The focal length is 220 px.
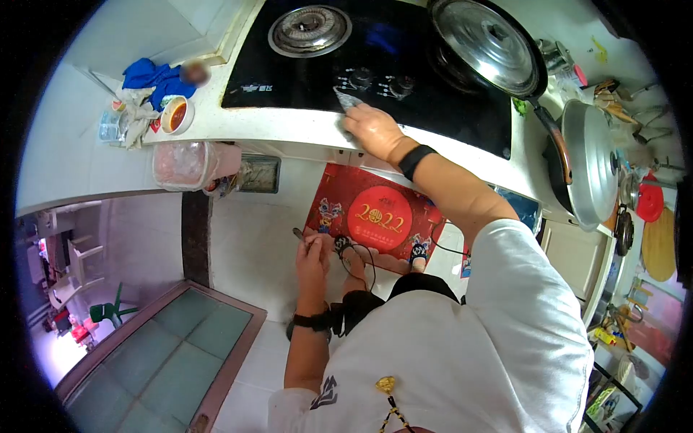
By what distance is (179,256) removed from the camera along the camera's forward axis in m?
1.22

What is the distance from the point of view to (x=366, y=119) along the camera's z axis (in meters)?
0.37

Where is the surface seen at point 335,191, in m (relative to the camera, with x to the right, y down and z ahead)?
(-0.099, -0.224, 1.224)

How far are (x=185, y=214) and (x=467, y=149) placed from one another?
161.4cm

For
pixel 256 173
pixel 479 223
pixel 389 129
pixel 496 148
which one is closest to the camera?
pixel 479 223

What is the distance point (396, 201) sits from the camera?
1.24 meters

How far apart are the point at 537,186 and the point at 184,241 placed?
6.285ft

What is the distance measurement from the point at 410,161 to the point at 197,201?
4.598 ft

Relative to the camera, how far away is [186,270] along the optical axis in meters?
1.27

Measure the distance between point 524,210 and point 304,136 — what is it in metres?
0.76

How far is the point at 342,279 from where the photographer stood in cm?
125.0

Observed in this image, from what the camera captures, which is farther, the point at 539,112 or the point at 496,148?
the point at 496,148

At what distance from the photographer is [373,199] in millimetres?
1239

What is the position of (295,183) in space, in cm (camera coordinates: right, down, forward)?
(-31.1, -26.2, 115.2)

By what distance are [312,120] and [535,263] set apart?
47.3cm

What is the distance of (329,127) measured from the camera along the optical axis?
0.44 metres

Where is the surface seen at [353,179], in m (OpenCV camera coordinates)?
(0.000, -0.291, 1.203)

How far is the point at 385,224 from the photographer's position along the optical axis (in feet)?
4.20

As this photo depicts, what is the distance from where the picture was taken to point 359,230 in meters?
1.26

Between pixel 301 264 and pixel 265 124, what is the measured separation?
1.078ft

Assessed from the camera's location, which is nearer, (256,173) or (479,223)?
(479,223)

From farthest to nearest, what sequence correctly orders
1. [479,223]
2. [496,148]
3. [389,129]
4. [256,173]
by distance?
[256,173], [496,148], [389,129], [479,223]

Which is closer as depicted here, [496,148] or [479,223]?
[479,223]
